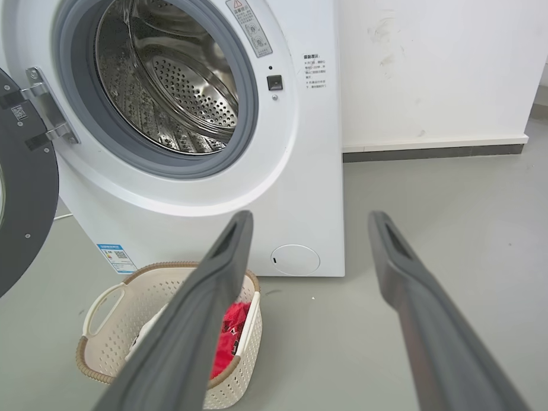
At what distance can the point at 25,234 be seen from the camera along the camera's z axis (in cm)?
52.9

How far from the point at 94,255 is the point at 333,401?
2.683 feet

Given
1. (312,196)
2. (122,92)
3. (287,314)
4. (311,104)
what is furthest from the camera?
(122,92)

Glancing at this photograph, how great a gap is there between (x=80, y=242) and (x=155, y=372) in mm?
1159

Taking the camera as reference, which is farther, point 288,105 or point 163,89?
point 163,89

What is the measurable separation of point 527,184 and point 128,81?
4.083 feet

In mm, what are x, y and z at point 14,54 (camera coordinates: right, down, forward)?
(-425, -247, 499)

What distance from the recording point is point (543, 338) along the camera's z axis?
0.51 metres

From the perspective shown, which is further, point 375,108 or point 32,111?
point 375,108

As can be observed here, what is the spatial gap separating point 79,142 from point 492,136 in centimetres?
124.4

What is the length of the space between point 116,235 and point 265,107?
0.49m

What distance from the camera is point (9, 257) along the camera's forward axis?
1.683 ft

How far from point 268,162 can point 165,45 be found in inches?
20.58

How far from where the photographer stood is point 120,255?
2.535 ft

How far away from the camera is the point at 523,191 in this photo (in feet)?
2.75

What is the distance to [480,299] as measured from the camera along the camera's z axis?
1.992ft

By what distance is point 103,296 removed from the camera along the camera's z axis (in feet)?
1.93

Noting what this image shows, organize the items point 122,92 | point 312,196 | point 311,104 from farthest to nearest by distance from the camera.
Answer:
point 122,92
point 312,196
point 311,104

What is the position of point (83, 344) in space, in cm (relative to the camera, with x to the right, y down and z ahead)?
(-32.6, 23.8, 52.8)

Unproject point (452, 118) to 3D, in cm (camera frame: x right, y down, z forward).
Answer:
(63.2, -31.0, 97.2)

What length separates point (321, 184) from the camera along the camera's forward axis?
53.0 centimetres

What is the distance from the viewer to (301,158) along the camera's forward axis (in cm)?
50.1

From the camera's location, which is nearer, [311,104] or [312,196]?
[311,104]
